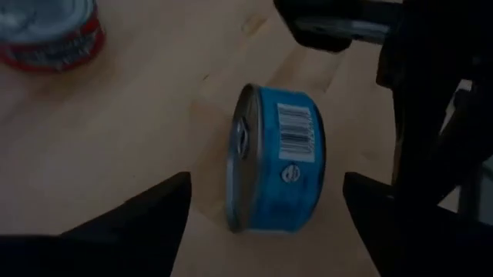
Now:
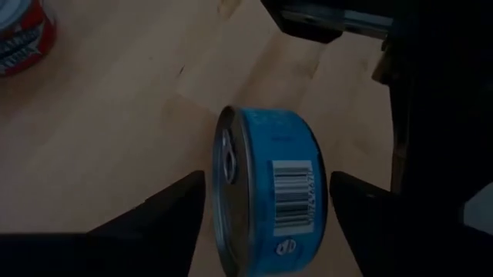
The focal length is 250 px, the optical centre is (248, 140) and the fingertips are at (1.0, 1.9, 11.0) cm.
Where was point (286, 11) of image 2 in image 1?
[301, 22]
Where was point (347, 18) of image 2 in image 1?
[354, 27]
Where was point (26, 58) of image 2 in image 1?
[79, 58]
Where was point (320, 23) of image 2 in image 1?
[330, 32]
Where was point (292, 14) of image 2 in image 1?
[306, 24]
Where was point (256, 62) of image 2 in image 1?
[275, 74]
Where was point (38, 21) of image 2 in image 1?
[93, 29]
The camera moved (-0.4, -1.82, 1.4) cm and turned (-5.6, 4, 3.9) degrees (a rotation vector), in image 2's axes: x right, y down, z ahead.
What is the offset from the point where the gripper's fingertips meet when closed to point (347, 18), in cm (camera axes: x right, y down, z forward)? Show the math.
In image 1: (354, 27)
Lens distortion: small
With the camera's turn undone = (354, 27) rotated by (5.6, -4, -3.9) degrees = (330, -7)
Shift in y = -7 − 18 = -25 px
Pixels from centre = -7 − 140 = -147 px
Depth = (focal length × move down − pixels from centre × move ahead) / shift = (250 × (-1.82) − (-147) × 1.4) / (-25) = (-455 − (-205.8)) / (-25) = -249.2 / (-25) = 10.0 cm
Right of the camera = (x − centre x) × depth / focal length = (347 − 248) × 10.0 / 250 = 4.0 cm
Down from the camera = (y − centre y) × depth / focal length = (18 − 140) × 10.0 / 250 = -4.9 cm
From the fingertips = (right, down, depth) − fingertips = (4.0, -4.9, 10.0) − (1.0, 1.9, 11.0) = (3.0, -6.8, -1.0) cm
Between the fingers? no
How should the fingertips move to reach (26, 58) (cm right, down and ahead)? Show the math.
In image 1: (79, 58)
Lens distortion: small
With the camera's turn undone = (79, 58) rotated by (5.6, -4, -3.9) degrees = (39, 38)
Shift in y = 38 − 58 = -20 px
Pixels from centre = 38 − 140 = -102 px
Depth = (focal length × move down − pixels from centre × move ahead) / shift = (250 × (-1.82) − (-102) × 1.4) / (-20) = (-455 − (-142.8)) / (-20) = -312.2 / (-20) = 15.6 cm
Right of the camera ≈ -14.0 cm
Down from the camera ≈ -5.2 cm
From the fingertips = (right, down, depth) − fingertips = (-14.0, -5.2, 15.6) − (1.0, 1.9, 11.0) = (-15.0, -7.1, 4.6) cm
Between the fingers? no
